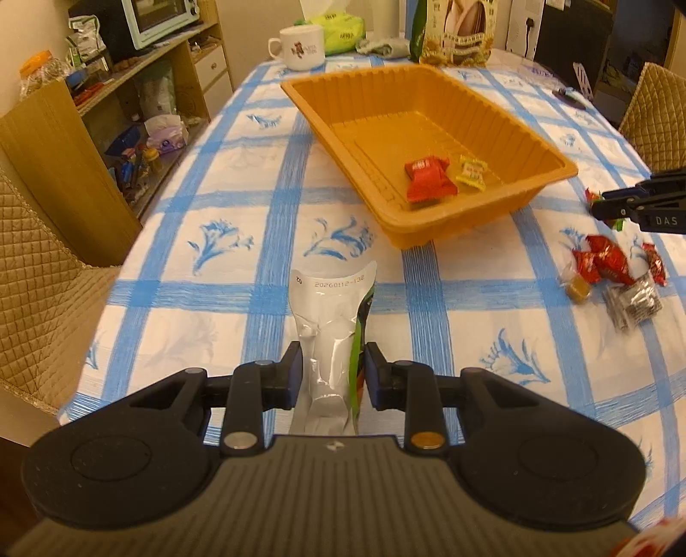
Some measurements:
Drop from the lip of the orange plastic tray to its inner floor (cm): 6 centimeters
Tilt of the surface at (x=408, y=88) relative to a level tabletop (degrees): 73 degrees
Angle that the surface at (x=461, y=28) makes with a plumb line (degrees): 0 degrees
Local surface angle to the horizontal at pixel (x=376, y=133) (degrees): 1 degree
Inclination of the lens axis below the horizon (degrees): 56 degrees
